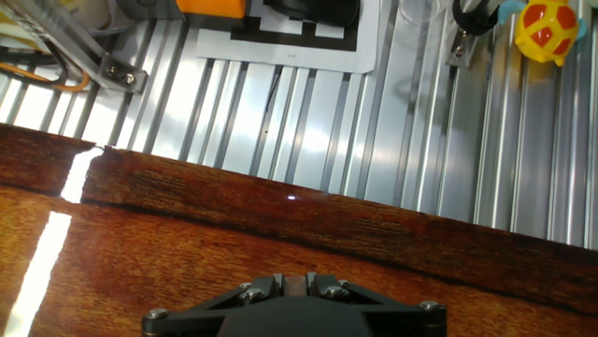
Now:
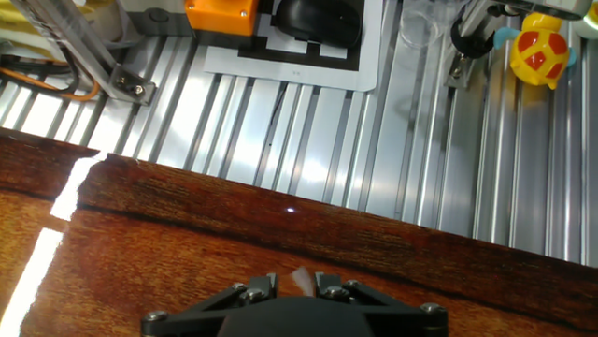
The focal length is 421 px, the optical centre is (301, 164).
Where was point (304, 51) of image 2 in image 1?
[299, 31]
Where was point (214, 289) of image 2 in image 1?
[213, 280]
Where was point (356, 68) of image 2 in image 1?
[353, 48]
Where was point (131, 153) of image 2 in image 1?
[126, 143]
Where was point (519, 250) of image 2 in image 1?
[520, 234]
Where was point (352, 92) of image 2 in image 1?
[350, 74]
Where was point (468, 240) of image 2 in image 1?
[468, 225]
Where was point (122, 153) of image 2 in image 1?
[117, 144]
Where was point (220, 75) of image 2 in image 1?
[213, 60]
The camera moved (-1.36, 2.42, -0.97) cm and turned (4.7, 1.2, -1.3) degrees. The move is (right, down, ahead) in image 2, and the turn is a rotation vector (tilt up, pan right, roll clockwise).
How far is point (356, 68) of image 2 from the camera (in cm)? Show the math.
Same point in image 1: (353, 48)
Lens distortion: small
Corrected for the turn = (353, 48) rotated by (-4.7, -1.2, 1.3) degrees = (345, 86)
Shift in y = 86 - 68 = 18 px
Pixels from centre = 86 - 164 = -78 px
Depth = (focal length * move down - pixels from centre * move ahead) / shift = (421 * 2.42 - (-78) * (-0.97)) / 18 = (1018.82 - 75.66) / 18 = 943.16 / 18 = 52.4 cm
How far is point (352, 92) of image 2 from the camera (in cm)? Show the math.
Same point in image 1: (350, 74)
Lens distortion: small
Corrected for the turn = (350, 74) rotated by (-4.7, -1.2, 1.3) degrees = (342, 111)
Shift in y = 111 - 92 = 19 px
Pixels from centre = 111 - 164 = -53 px
Depth = (focal length * move down - pixels from centre * move ahead) / shift = (421 * 2.42 - (-53) * (-0.97)) / 19 = (1018.82 - 51.41) / 19 = 967.41 / 19 = 50.9 cm
